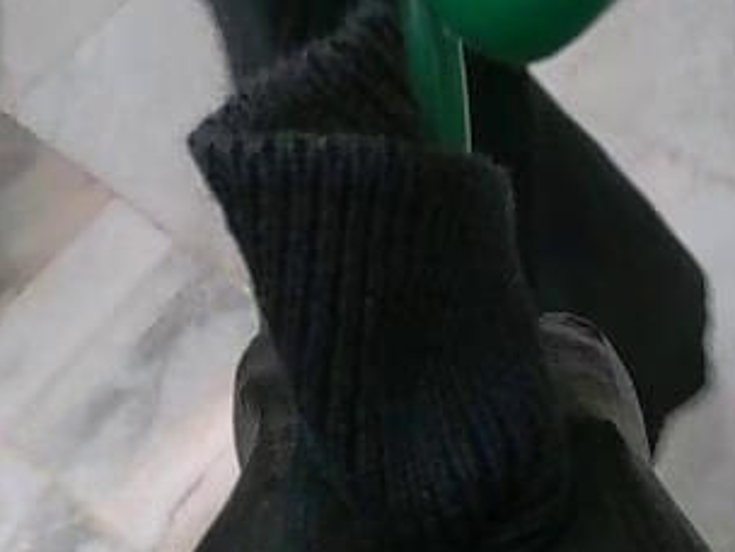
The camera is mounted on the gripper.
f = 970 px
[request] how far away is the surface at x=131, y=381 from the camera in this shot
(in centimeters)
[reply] 95.3
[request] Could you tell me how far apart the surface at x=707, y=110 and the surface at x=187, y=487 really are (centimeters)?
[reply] 56.9
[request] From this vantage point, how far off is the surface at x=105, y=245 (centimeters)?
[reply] 101.5
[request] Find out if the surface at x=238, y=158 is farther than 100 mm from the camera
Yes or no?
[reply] No
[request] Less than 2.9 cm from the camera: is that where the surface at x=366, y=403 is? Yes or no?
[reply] No
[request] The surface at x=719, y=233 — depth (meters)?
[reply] 0.798
